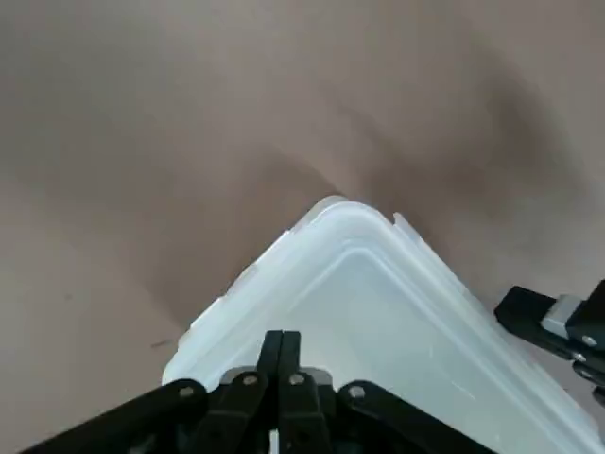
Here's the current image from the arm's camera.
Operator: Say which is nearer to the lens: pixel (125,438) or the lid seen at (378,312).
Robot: pixel (125,438)
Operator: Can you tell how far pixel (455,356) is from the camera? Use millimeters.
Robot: 296
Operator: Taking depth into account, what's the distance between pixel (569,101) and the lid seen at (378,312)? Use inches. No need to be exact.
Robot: 8
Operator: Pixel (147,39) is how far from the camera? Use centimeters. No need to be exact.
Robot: 26
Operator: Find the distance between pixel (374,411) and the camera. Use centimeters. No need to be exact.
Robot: 9
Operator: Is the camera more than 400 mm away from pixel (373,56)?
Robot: nope
